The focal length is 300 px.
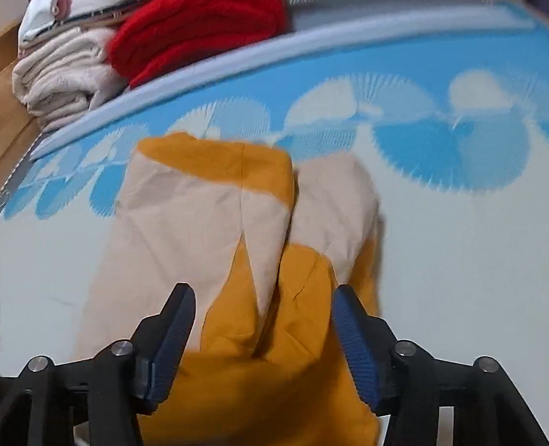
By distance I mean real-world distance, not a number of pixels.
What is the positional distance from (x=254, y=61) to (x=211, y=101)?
172mm

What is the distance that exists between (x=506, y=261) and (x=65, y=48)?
135.4 centimetres

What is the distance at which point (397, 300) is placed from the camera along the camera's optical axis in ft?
0.941

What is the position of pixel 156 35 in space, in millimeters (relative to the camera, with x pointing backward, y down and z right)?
(-732, -566, -352)

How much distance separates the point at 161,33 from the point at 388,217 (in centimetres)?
83.0

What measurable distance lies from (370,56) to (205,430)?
72.6 cm

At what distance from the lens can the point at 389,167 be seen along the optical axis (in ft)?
1.286

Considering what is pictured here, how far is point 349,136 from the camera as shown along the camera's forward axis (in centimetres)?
45.3

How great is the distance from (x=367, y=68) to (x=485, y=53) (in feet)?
1.032

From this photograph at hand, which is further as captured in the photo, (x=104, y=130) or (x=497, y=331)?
(x=104, y=130)

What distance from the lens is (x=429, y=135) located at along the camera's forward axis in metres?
0.404

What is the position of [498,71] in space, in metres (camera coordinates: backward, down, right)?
(-0.444, -0.312, 0.481)

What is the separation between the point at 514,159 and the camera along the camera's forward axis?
32.8cm

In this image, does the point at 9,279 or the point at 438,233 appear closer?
the point at 438,233

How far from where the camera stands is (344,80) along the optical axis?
0.557 m

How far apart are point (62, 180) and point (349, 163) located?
2.593 feet

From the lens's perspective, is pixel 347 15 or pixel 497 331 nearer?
pixel 497 331

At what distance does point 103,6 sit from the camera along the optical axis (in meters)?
0.722

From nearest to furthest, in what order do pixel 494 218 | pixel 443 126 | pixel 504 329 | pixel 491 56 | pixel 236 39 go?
pixel 504 329
pixel 494 218
pixel 443 126
pixel 491 56
pixel 236 39

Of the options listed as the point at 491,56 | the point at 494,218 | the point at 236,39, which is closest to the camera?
the point at 494,218

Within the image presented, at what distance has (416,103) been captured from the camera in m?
0.456

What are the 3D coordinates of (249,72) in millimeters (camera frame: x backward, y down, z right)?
(-706, -386, -62)

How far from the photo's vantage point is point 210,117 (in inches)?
24.42
